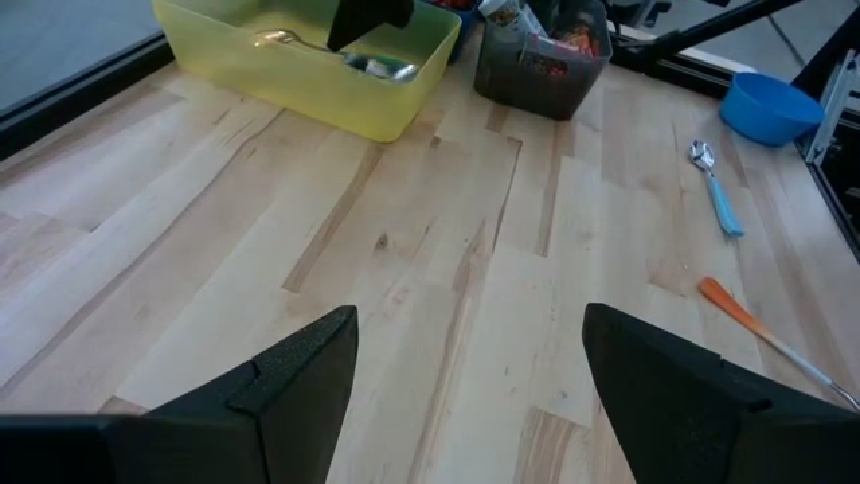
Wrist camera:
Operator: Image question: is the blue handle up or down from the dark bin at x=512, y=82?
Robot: down
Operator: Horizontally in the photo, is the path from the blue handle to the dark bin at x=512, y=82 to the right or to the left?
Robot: left
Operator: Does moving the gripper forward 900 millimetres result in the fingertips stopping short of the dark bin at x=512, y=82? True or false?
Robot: false
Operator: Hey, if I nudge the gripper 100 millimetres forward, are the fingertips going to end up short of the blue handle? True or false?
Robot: true
